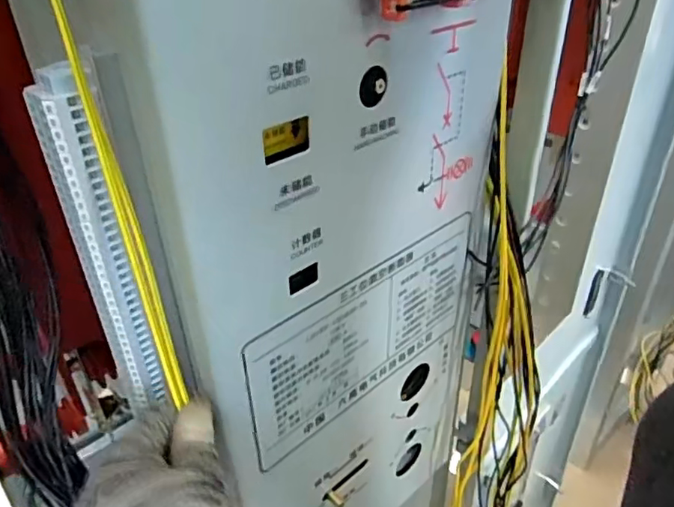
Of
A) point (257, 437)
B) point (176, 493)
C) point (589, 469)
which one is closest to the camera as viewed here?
point (176, 493)

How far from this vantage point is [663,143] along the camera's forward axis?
86.5 cm

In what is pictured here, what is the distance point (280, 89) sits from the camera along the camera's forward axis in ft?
0.894

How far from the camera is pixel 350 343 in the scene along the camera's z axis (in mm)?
411

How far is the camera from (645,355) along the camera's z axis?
168.7 cm

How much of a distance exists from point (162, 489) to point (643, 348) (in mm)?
1768

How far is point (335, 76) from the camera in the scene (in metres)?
0.294

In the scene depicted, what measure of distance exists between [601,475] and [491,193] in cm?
148.1

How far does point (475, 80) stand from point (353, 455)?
0.325m

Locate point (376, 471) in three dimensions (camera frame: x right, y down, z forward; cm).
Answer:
(3.8, 21.1, 53.3)

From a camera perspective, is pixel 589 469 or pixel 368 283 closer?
pixel 368 283

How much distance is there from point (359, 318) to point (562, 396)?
83.1cm

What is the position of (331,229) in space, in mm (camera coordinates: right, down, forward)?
(-3, -15, 341)

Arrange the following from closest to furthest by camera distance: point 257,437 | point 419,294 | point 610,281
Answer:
point 257,437, point 419,294, point 610,281

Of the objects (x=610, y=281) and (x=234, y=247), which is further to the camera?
(x=610, y=281)

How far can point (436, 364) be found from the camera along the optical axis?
1.757ft

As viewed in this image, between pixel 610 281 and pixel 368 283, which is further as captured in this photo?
pixel 610 281

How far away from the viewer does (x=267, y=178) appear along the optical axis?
0.291 m

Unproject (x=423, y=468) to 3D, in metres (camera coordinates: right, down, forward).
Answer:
(0.096, 0.237, 0.608)

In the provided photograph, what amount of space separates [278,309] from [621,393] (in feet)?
5.746

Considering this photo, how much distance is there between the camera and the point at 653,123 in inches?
33.37

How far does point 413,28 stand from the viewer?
1.058ft

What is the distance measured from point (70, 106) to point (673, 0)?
2.532ft
